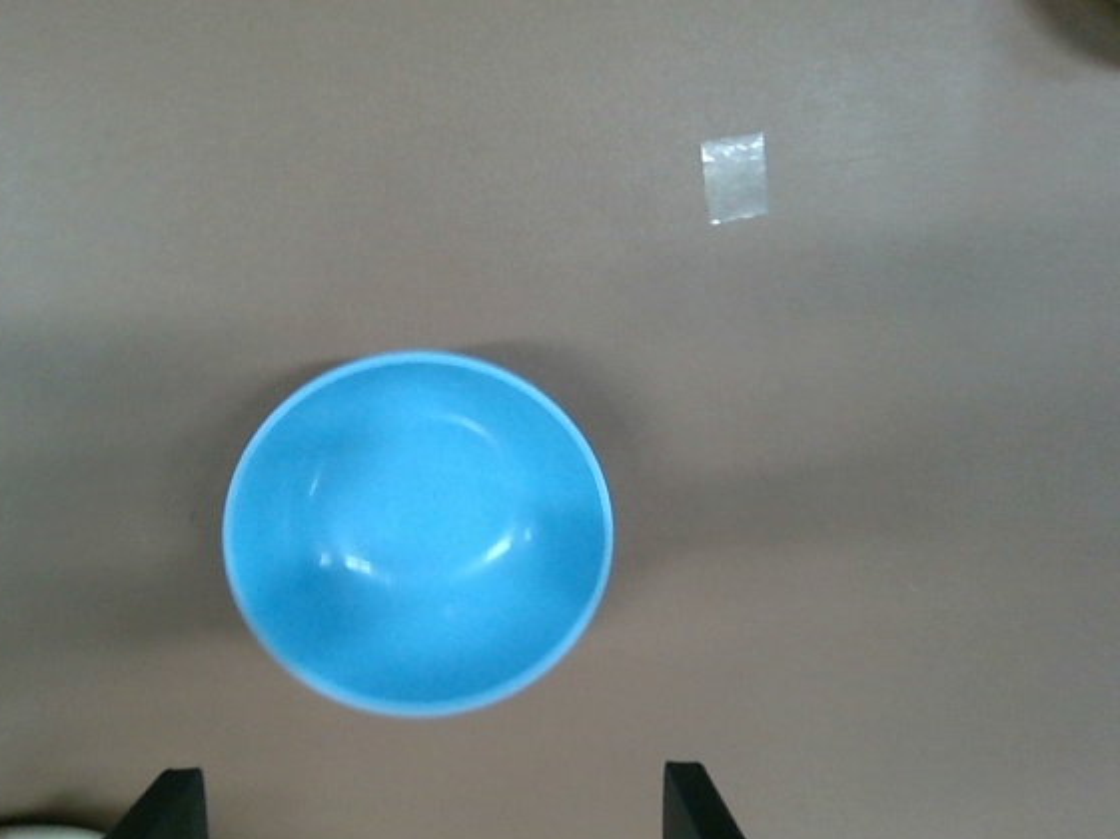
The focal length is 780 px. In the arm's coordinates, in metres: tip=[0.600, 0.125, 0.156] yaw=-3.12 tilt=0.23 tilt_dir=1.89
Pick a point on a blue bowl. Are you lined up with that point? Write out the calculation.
Blue bowl: at (422, 524)
Going straight down, the gripper lands at: (434, 519)
Offset right in the picture ≈ -0.004 m
Offset up in the picture ≈ -0.002 m
Picture right, in the arm's axes = (cos(yaw), sin(yaw)) = (cos(-3.12), sin(-3.12)) = (-1.000, -0.022)
Picture up, in the arm's axes = (-sin(yaw), cos(yaw)) = (0.022, -1.000)
Move = offset right · picture right + offset up · picture up = -0.004 · (-1.000, -0.022) + (-0.002) · (0.022, -1.000) = (0.004, 0.002) m
New position = tip + move = (0.600, 0.125) + (0.004, 0.002) = (0.604, 0.127) m
Length of the move = √(0.004² + 0.002²) = 0.004 m
Lined up (within 0.02 m)? 0.004 < 0.02, so yes
